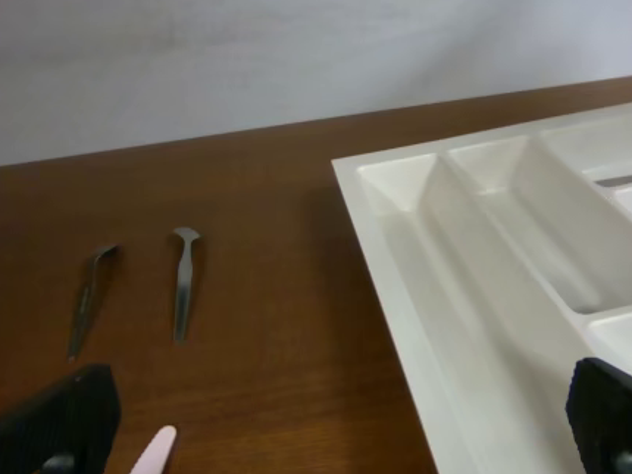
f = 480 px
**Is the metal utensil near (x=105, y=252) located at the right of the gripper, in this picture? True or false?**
false

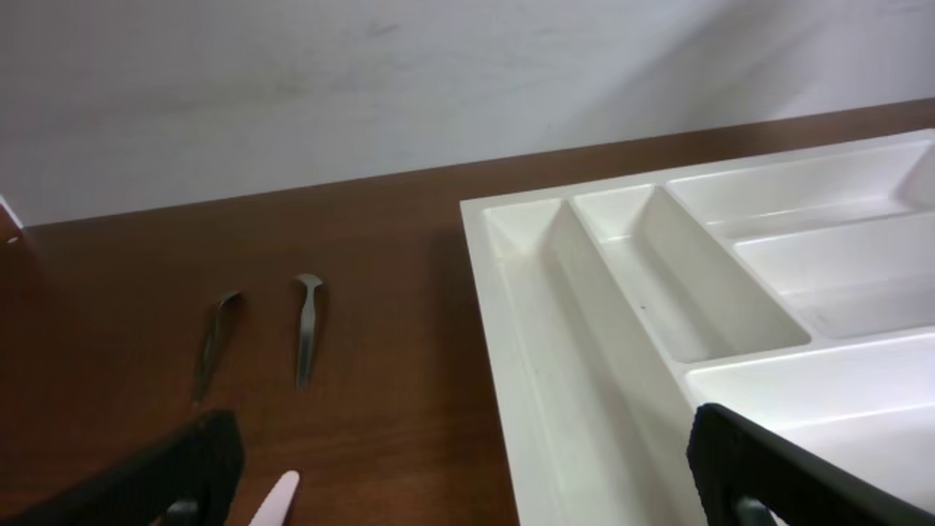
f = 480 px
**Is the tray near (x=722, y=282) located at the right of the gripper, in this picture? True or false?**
true

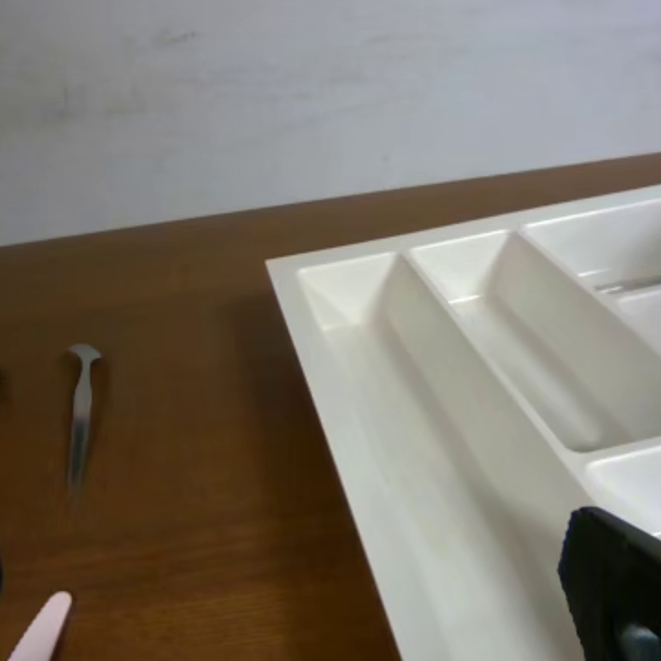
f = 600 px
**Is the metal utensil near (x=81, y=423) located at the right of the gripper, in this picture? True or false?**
false

